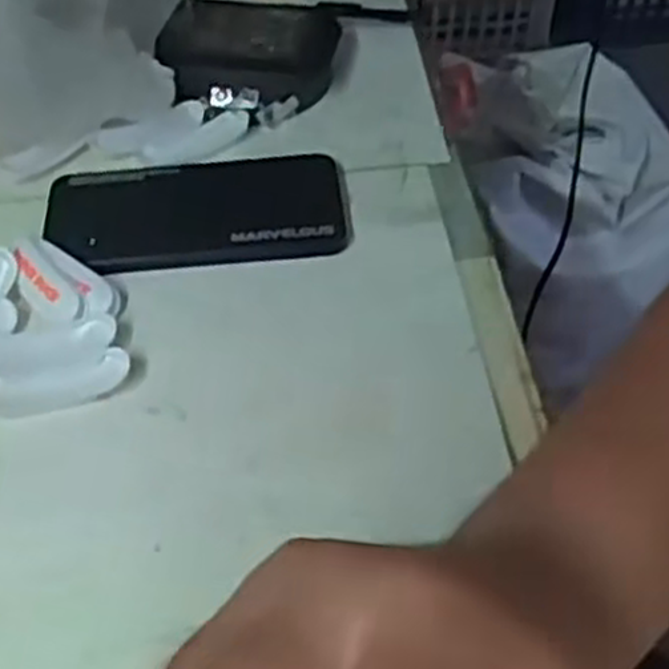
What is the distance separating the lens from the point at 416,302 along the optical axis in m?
0.514

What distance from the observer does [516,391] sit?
48.4 cm

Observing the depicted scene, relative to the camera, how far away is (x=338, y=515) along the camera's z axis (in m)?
0.456

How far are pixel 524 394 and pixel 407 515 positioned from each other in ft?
0.260

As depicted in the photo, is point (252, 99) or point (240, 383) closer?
point (240, 383)

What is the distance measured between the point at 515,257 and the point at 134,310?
45.1cm

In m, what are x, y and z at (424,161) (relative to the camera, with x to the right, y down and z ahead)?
(0.052, -0.099, 0.585)

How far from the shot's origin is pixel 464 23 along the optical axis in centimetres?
163.6

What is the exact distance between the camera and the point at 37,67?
53.4 centimetres

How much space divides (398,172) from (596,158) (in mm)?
422

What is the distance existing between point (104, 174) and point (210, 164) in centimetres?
6.0

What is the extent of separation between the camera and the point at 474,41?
5.489 ft

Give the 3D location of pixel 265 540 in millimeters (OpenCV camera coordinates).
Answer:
(-29, 85, 441)

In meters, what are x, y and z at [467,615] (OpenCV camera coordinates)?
(0.027, 0.056, 0.216)

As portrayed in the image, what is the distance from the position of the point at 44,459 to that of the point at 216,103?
24.5 centimetres

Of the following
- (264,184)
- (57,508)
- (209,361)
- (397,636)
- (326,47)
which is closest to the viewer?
(397,636)

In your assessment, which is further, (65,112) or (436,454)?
(65,112)

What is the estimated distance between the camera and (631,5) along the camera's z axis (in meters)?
1.666

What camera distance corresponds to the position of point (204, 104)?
600 mm

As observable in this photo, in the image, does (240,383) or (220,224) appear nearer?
(240,383)

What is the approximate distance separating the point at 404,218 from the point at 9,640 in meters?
0.283

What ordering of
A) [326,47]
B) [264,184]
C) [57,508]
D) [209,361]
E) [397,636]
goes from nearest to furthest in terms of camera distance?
1. [397,636]
2. [57,508]
3. [209,361]
4. [264,184]
5. [326,47]

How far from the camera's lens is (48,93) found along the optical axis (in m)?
0.549
